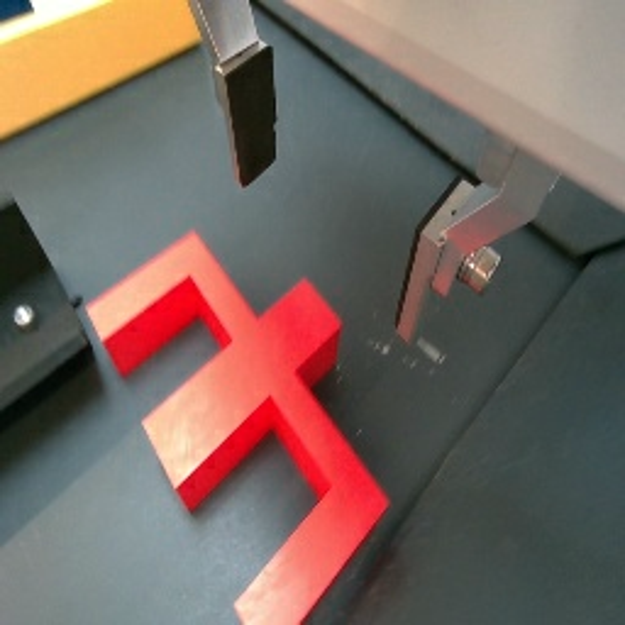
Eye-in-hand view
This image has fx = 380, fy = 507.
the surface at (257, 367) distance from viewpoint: 18.8 cm.
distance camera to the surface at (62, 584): 17.0 cm.
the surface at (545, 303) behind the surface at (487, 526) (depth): 9.4 cm.
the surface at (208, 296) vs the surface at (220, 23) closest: The surface at (220, 23).
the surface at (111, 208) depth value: 27.5 cm.
